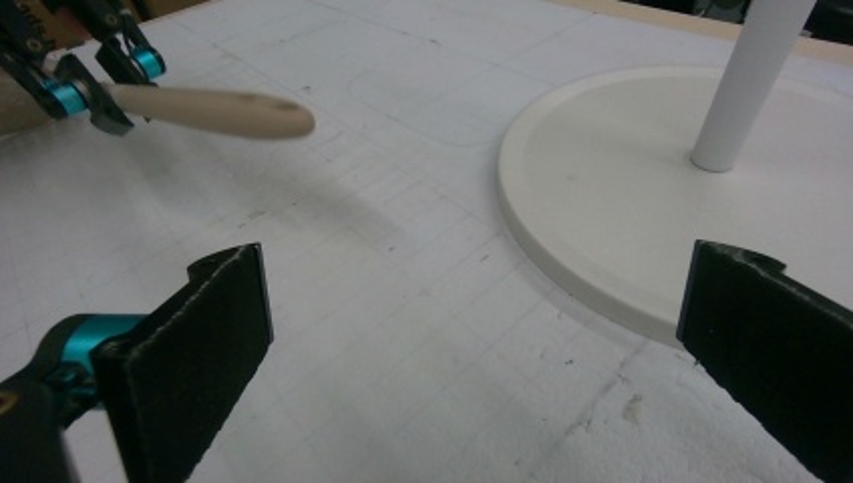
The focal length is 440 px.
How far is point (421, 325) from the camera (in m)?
0.176
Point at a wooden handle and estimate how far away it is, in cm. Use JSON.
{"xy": [258, 115], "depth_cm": 19.3}
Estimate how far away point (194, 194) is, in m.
0.256
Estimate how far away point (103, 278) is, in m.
0.215
